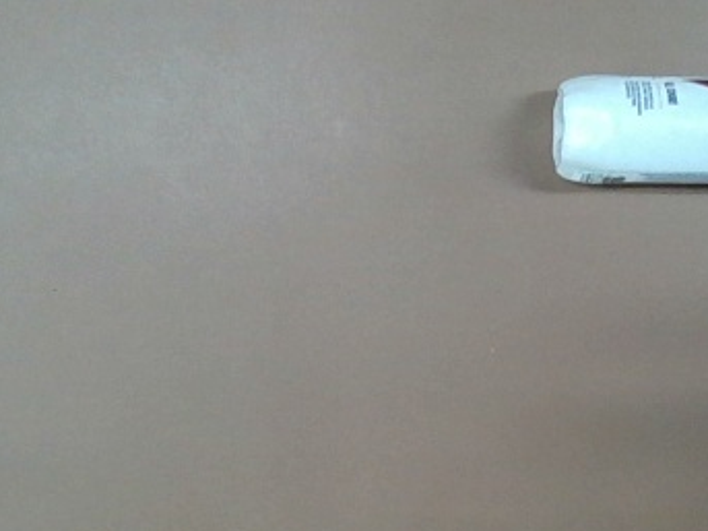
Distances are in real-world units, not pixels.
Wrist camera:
The straight-line distance between point <271, 275> and point <176, 5> is 21.7 centimetres.
From where the picture was taken, point <444, 145> is about 61.6 centimetres away.
The depth of point <271, 275> is 64.2 centimetres.
The estimated depth of point <143, 58> from the camera is 63.8 centimetres.
Point <176, 5> has a depth from the camera of 63.1 centimetres.
As the crow flies, point <312, 102> to point <444, 145> is 10.6 centimetres.
